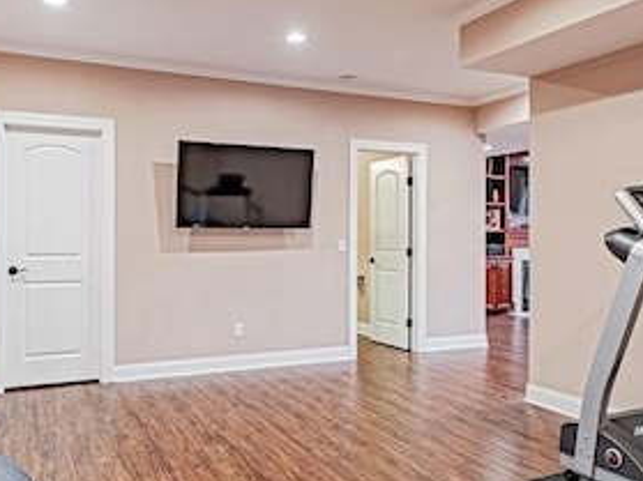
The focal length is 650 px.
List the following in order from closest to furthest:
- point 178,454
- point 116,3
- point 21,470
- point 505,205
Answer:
1. point 21,470
2. point 178,454
3. point 116,3
4. point 505,205

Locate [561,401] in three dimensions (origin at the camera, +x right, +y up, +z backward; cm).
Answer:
(164, -112, -445)

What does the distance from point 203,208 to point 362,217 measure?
290 centimetres

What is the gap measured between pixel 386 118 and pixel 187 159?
2208 millimetres

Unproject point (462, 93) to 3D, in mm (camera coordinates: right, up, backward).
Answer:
(1419, 1481, -6767)

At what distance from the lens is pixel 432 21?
15.2 ft

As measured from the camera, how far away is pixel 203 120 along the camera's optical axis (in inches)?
227

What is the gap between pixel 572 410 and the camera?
4362 mm

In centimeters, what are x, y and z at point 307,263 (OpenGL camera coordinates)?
(-14, -24, -625)

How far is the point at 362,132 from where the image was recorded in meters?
6.56

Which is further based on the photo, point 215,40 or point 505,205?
point 505,205

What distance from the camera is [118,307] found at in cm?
534

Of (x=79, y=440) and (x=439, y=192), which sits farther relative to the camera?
(x=439, y=192)

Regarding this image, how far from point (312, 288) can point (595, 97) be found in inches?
119

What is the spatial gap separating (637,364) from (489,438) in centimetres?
101

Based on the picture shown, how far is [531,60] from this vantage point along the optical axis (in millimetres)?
4401

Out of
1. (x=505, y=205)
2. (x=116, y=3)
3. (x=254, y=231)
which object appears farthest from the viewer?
(x=505, y=205)

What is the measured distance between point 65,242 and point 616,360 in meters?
4.15

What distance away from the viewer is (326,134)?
20.9 ft

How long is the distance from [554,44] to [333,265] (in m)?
3.02

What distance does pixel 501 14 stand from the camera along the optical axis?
4.22 meters

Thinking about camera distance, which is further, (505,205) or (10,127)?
(505,205)

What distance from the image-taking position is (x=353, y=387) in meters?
5.18
